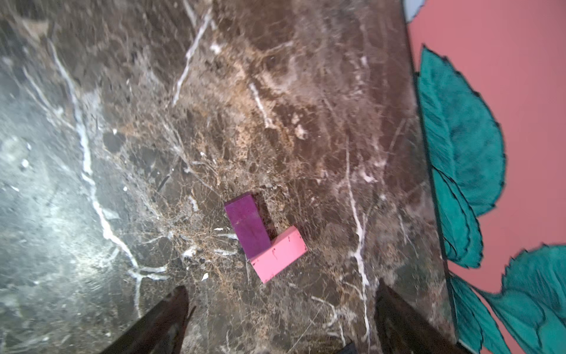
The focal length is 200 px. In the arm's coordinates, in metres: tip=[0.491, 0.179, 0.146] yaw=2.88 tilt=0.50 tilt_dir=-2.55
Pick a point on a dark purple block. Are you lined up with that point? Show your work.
Dark purple block: at (246, 227)
Where the gripper would land: (244, 224)
Error right in the picture ≈ 0.003 m
Error up in the picture ≈ -0.003 m
Picture right, in the arm's axes = (cos(yaw), sin(yaw)) = (cos(2.88), sin(2.88)) = (-0.966, 0.259)
Picture up, in the arm's axes = (-sin(yaw), cos(yaw)) = (-0.259, -0.966)
Move = error right × picture right + error up × picture up = 0.003 × (-0.966, 0.259) + (-0.003) × (-0.259, -0.966) = (-0.002, 0.004) m
Goal = tip + move = (0.491, 0.179) + (-0.002, 0.004) = (0.489, 0.183) m
Length of the move = √((-0.002)² + 0.004²) = 0.004 m
Lined up (within 0.02 m)? 0.004 < 0.02, so yes
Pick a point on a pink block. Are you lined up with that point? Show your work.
Pink block: at (280, 254)
Where the gripper would land: (244, 224)
Error right in the picture ≈ 0.039 m
Error up in the picture ≈ -0.035 m
Picture right, in the arm's axes = (cos(yaw), sin(yaw)) = (cos(2.88), sin(2.88)) = (-0.966, 0.259)
Picture up, in the arm's axes = (-sin(yaw), cos(yaw)) = (-0.259, -0.966)
Move = error right × picture right + error up × picture up = 0.039 × (-0.966, 0.259) + (-0.035) × (-0.259, -0.966) = (-0.029, 0.044) m
Goal = tip + move = (0.491, 0.179) + (-0.029, 0.044) = (0.462, 0.223) m
Length of the move = √((-0.029)² + 0.044²) = 0.053 m
Lined up (within 0.02 m)? 0.053 ≥ 0.02, so no
